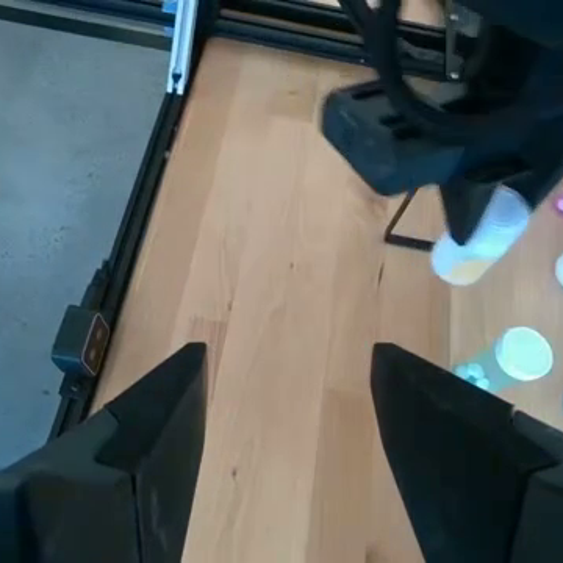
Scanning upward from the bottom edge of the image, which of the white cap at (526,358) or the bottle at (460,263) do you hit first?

the white cap

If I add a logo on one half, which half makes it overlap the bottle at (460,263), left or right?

right

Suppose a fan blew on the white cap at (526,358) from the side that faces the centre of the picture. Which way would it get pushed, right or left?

right

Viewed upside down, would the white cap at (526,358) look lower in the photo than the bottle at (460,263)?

no

